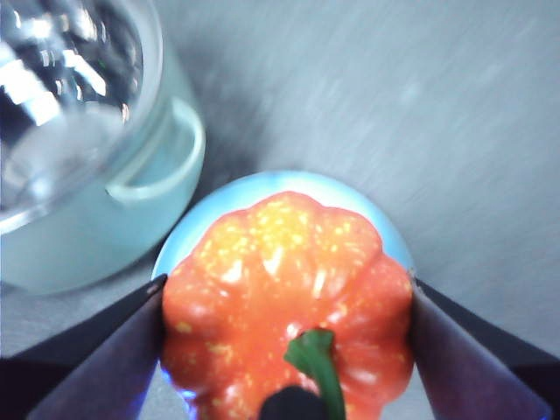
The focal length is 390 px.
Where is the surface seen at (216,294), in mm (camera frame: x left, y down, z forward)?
(21, 26, 120)

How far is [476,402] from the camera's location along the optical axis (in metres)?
0.099

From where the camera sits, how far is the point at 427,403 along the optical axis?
11.50 inches

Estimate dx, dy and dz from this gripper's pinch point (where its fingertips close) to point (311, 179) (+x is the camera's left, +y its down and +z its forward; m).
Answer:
(-0.021, -0.051, 0.202)

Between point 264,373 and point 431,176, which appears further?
point 431,176

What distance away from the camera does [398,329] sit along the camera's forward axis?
0.122 m

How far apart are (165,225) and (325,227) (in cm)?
20.6

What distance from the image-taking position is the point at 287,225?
4.98 inches

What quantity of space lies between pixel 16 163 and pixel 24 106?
0.175ft

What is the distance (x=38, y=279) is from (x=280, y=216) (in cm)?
21.8

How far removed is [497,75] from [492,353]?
1.273 ft

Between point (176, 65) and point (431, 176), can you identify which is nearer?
point (176, 65)

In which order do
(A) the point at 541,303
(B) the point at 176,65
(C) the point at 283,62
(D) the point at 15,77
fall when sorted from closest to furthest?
1. (B) the point at 176,65
2. (A) the point at 541,303
3. (D) the point at 15,77
4. (C) the point at 283,62

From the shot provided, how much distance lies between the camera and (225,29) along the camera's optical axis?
1.433 ft

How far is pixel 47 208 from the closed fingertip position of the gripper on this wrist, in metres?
0.152

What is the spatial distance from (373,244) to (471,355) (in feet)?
0.139

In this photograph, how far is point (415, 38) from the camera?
0.423 meters

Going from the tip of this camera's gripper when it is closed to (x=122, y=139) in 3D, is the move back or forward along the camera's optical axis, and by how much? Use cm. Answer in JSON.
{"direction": "forward", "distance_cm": 9.4}

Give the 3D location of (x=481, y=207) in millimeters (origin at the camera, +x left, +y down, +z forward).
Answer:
(-171, -1, 348)

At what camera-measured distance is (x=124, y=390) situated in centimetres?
11.0

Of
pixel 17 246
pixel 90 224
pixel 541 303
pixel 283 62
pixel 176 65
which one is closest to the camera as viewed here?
pixel 17 246

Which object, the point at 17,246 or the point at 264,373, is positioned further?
the point at 17,246

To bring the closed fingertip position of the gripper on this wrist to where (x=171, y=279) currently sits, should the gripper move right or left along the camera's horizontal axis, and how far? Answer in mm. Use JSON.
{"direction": "left", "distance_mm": 37}

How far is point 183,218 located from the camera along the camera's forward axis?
32.5cm

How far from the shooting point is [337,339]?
0.380 ft

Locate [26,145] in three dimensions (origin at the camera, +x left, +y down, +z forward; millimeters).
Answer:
(247, -60, 376)

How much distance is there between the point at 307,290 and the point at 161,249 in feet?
0.738
